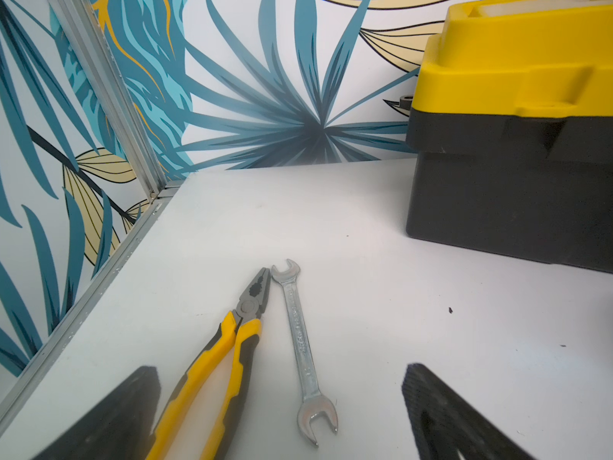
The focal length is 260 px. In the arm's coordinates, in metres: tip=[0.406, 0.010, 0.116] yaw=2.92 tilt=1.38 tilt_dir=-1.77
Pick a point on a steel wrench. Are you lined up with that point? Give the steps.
Steel wrench: at (296, 331)
Where the gripper would land, going straight down: (295, 459)
Gap right in the image ≈ 0.005 m
Gap up in the image ≈ 0.078 m
Image right, in the arm's axes = (cos(yaw), sin(yaw)) = (cos(2.92), sin(2.92)) = (-0.976, 0.220)
Image up, in the arm's axes = (-sin(yaw), cos(yaw)) = (-0.220, -0.976)
Move = gap right × image right + gap up × image up = 0.005 × (-0.976, 0.220) + 0.078 × (-0.220, -0.976) = (-0.022, -0.075) m
New position = tip + move = (0.406, 0.010) + (-0.022, -0.075) = (0.384, -0.065) m
Length of the move = √((-0.022)² + (-0.075)²) = 0.078 m
Lined up (within 0.02 m)? 0.078 ≥ 0.02, so no
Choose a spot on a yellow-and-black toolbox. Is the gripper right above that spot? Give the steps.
Yellow-and-black toolbox: at (529, 179)
Where the gripper would land, going straight down: (295, 459)
Gap right in the image ≈ 0.190 m
Gap up in the image ≈ 0.132 m
Image right, in the arm's axes = (cos(yaw), sin(yaw)) = (cos(2.92), sin(2.92)) = (-0.976, 0.220)
Image up, in the arm's axes = (-sin(yaw), cos(yaw)) = (-0.220, -0.976)
Move = gap right × image right + gap up × image up = 0.190 × (-0.976, 0.220) + 0.132 × (-0.220, -0.976) = (-0.214, -0.087) m
New position = tip + move = (0.406, 0.010) + (-0.214, -0.087) = (0.192, -0.077) m
Length of the move = √((-0.214)² + (-0.087)²) = 0.231 m
Lined up (within 0.02 m)? 0.231 ≥ 0.02, so no
